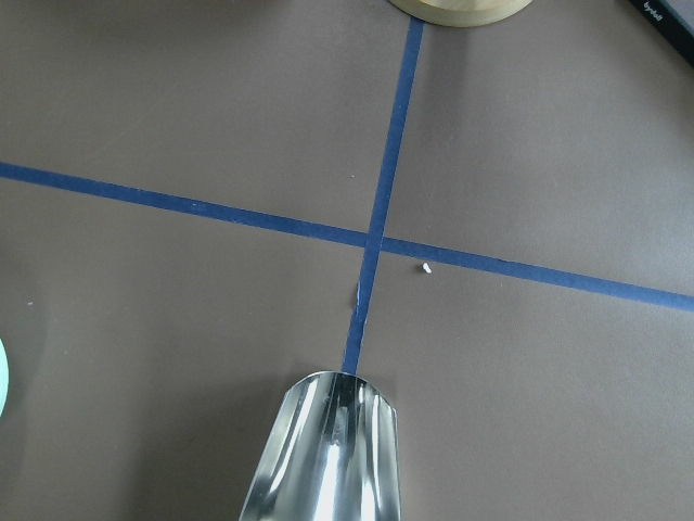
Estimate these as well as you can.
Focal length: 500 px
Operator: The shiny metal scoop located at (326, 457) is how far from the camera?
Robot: It's 0.31 meters away.
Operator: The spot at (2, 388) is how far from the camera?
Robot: It's 0.31 meters away.
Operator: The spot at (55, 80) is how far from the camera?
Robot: It's 0.34 meters away.
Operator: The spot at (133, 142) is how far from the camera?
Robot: It's 0.34 meters away.
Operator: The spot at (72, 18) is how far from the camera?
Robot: It's 0.34 meters away.
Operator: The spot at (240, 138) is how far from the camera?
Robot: It's 0.34 meters away.
